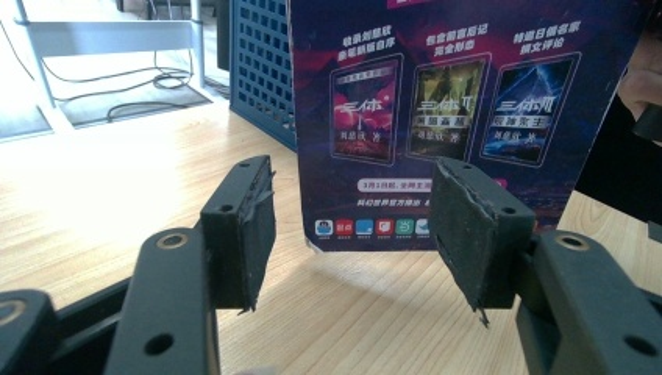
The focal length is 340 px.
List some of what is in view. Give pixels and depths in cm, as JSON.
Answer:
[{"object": "file rack", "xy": [266, 71], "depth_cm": 43.0}]

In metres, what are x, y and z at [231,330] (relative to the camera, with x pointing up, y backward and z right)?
(-0.097, -0.228, -0.067)

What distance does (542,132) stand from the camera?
19.4 centimetres

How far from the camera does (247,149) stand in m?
0.421

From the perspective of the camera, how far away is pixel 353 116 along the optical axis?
8.43 inches

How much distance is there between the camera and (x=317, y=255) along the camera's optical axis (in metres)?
0.296

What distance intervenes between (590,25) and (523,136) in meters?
0.062

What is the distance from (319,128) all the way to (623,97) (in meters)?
0.185

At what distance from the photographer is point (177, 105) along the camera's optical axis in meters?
1.764

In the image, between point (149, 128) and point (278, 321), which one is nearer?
point (278, 321)

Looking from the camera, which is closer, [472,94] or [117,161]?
[472,94]

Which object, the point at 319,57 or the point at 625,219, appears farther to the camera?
the point at 625,219

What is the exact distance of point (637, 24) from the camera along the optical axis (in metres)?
0.171

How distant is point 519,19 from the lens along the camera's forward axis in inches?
6.88

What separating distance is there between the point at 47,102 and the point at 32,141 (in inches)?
58.90

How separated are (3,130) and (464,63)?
72.58 inches

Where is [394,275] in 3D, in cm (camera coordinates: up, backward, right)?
(-7.6, -29.2, 5.5)

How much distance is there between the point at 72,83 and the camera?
5.835 ft
